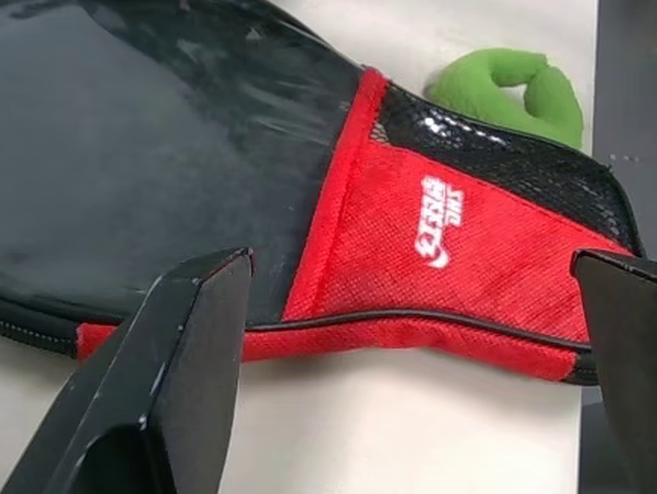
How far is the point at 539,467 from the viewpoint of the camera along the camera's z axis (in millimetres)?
179

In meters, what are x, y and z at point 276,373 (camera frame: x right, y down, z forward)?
(-0.015, 0.038, 0.181)

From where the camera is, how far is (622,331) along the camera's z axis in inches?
3.37

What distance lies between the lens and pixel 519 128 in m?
0.266

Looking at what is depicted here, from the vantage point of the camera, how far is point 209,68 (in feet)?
0.788

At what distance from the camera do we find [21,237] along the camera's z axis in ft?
0.590

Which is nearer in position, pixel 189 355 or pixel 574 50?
pixel 189 355

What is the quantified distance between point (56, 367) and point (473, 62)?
0.221 metres

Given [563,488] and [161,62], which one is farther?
[161,62]

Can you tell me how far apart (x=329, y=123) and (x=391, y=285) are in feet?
0.272

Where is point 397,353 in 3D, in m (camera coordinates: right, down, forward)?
(0.022, 0.034, 0.194)

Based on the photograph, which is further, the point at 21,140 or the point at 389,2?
the point at 389,2

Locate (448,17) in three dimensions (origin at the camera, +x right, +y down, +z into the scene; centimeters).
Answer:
(7.2, -13.7, 34.6)

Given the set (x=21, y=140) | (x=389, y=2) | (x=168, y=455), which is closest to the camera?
(x=168, y=455)

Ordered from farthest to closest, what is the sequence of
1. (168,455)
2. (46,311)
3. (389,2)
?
(389,2)
(46,311)
(168,455)

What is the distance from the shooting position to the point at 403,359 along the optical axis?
0.193 m

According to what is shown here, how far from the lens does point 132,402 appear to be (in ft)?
0.209

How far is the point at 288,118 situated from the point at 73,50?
0.085 meters

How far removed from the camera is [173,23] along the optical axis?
0.247 m

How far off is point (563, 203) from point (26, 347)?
18.6 centimetres

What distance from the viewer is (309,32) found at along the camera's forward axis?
0.857ft

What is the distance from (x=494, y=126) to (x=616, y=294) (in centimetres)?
16.7

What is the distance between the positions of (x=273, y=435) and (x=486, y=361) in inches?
2.67
